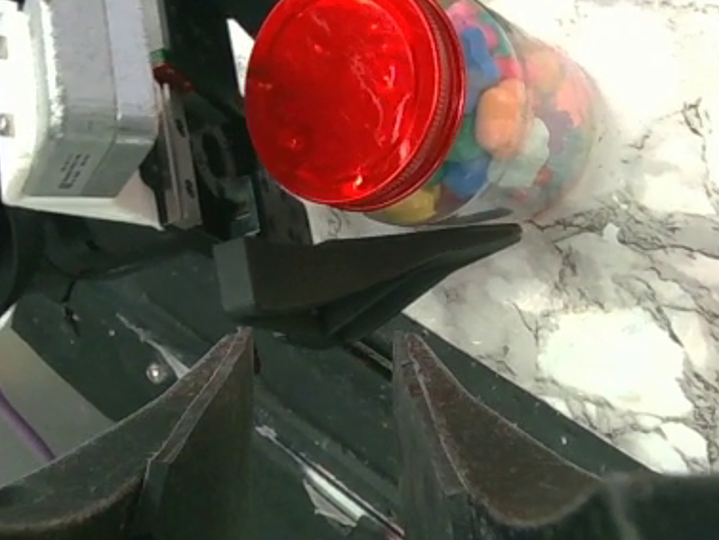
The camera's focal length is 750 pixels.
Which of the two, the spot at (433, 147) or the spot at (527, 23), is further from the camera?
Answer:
the spot at (527, 23)
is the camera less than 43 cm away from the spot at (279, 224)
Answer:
yes
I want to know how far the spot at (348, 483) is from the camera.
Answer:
about 35.6 cm
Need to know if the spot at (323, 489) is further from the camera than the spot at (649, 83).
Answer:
yes
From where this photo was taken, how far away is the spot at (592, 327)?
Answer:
about 29.2 cm
